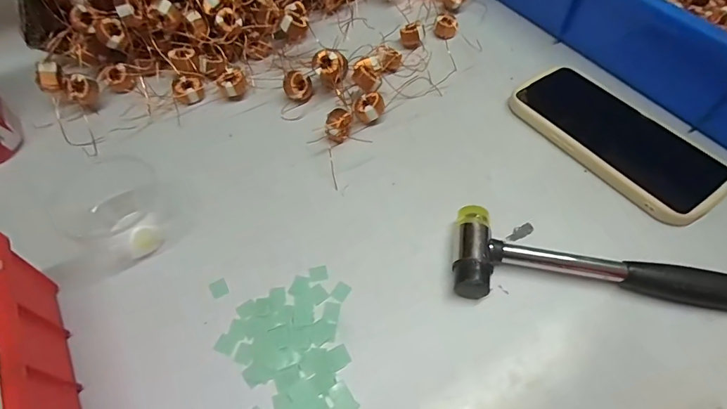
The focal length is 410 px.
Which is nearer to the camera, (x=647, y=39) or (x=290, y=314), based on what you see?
(x=290, y=314)

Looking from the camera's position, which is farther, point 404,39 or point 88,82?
point 404,39

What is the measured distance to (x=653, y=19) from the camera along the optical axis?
32.9 centimetres

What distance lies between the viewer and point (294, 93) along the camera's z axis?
35.3 cm

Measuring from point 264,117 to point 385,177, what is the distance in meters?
0.124

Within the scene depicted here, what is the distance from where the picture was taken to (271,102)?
36.4cm

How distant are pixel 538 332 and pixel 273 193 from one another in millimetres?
204

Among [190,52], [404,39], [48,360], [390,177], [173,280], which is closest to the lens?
[48,360]

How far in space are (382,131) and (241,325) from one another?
189 mm

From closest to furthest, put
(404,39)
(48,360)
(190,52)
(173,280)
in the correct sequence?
(48,360)
(173,280)
(190,52)
(404,39)

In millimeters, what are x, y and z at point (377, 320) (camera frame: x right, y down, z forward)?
(8, 72, 252)

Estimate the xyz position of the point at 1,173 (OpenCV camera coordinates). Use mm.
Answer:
(-285, -25, 321)

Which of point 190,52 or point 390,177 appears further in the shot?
point 190,52

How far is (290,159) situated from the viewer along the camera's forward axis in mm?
327

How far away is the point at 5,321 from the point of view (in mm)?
187

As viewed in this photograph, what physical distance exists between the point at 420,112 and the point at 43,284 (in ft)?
0.979

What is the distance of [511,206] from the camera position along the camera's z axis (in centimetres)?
30.3

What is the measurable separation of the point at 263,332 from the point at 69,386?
10.3 cm

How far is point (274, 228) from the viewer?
29.1 centimetres

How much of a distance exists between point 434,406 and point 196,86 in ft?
1.032

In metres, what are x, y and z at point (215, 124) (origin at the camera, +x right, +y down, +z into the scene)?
(-0.127, -0.068, 0.348)

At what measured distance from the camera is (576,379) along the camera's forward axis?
23.2 cm

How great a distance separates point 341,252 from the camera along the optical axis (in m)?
0.280
